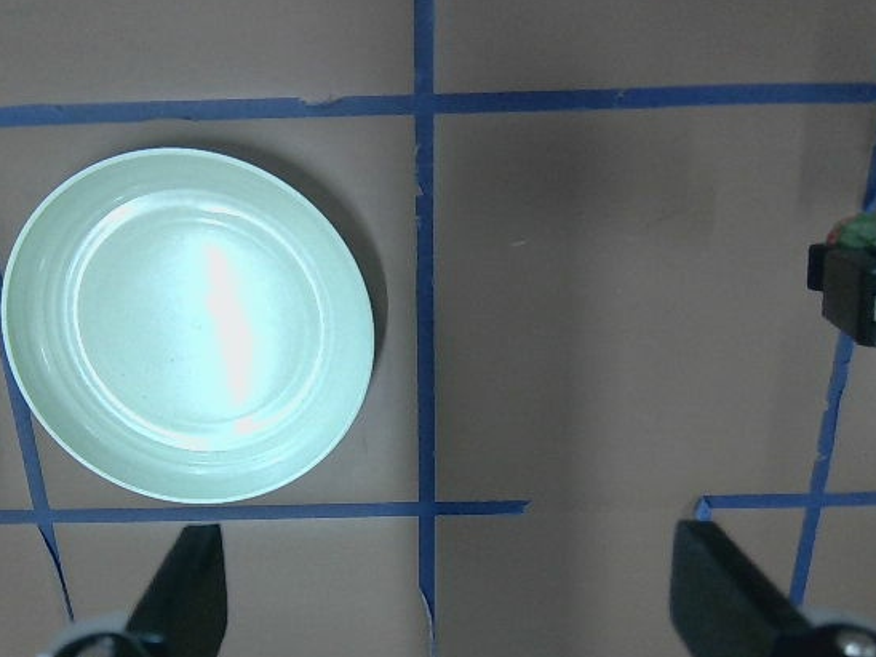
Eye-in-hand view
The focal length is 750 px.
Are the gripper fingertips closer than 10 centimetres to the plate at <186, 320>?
nope
